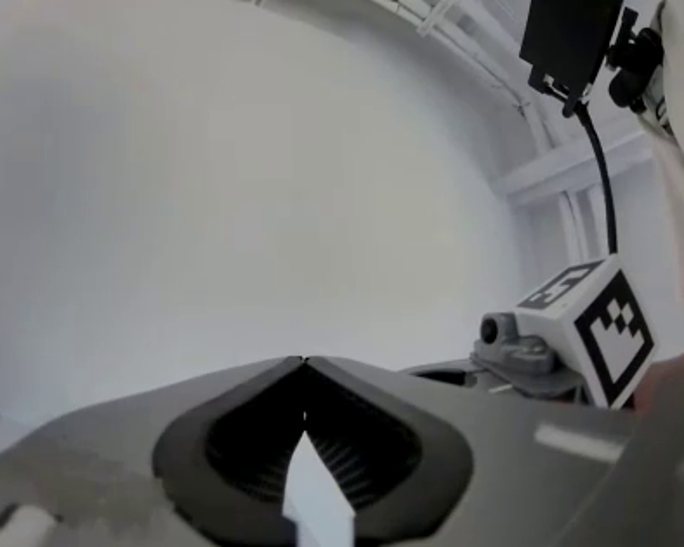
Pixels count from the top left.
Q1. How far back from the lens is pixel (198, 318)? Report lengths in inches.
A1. Roughly 24.7 in.

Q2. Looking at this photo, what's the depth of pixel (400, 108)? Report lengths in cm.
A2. Its depth is about 111.8 cm.

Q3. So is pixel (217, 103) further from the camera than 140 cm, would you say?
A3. No.

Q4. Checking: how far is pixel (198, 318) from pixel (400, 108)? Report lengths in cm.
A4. Approximately 124.0 cm.

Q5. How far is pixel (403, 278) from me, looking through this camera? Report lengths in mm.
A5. Approximately 969 mm.

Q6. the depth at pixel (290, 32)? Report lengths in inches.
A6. About 34.7 in.

